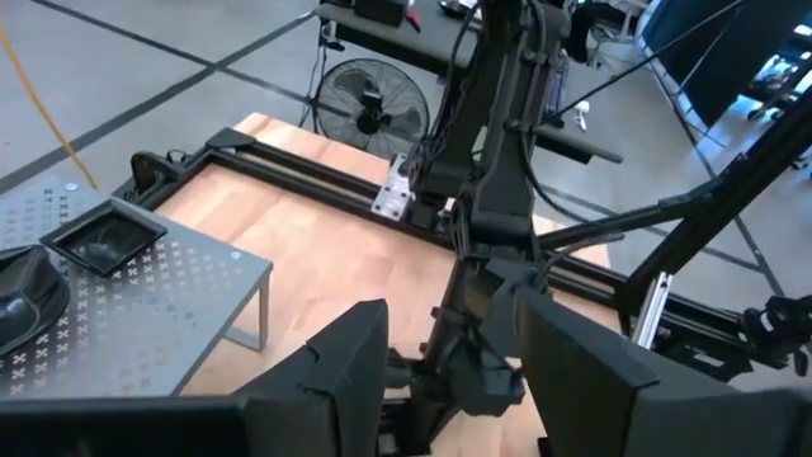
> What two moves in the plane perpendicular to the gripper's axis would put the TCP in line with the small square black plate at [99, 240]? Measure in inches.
The alignment correction needed for the small square black plate at [99, 240] in the gripper's own frame is 10.5in to the left and 2.6in down.
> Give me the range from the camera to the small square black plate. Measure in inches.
From the look of it, the small square black plate is 13.2in from the camera.
